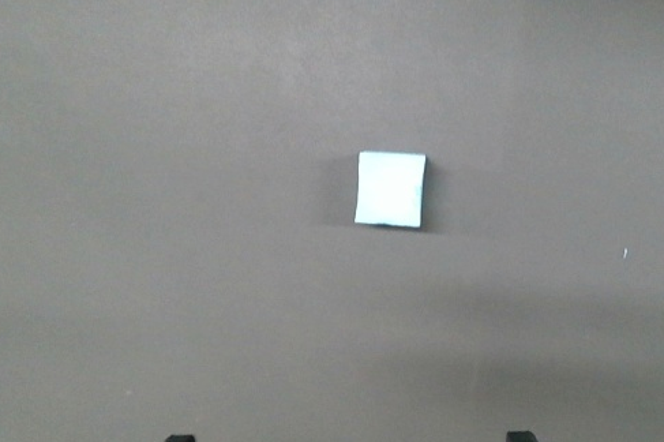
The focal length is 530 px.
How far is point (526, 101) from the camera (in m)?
0.498
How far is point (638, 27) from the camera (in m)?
0.478
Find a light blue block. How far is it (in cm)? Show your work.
Position in the image: (390, 176)
Opposite edges: (387, 224), (392, 153)
Size in pixels = sqrt((392 - 387)^2 + (224 - 153)^2) = 71 px
Actual size: about 6.8 cm
Depth = focal length * actual size / size in pixels = 530 * 6.8 / 71 = 50.8 cm
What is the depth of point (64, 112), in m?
0.527
